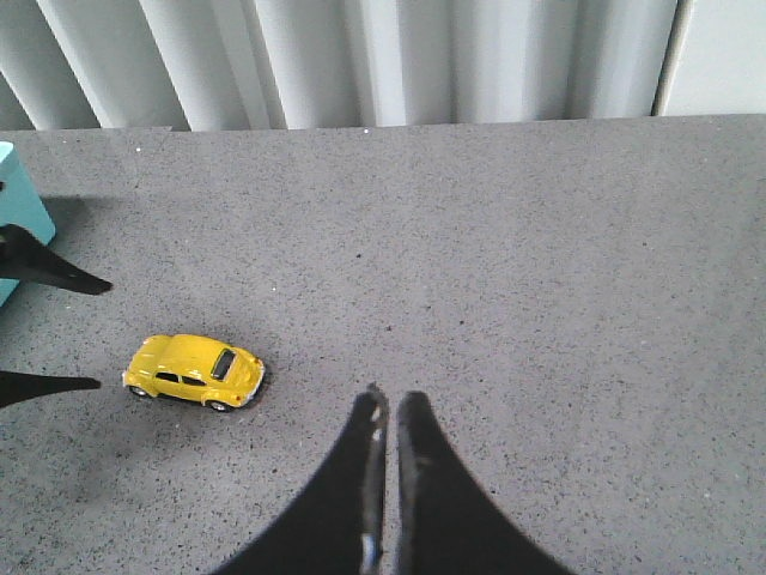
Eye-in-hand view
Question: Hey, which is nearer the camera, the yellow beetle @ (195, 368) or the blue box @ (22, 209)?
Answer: the yellow beetle

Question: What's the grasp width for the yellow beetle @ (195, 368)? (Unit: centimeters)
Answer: 5 cm

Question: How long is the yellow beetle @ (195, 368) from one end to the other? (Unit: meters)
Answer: 0.10 m

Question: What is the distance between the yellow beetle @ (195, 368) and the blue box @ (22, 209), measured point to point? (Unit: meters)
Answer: 0.26 m

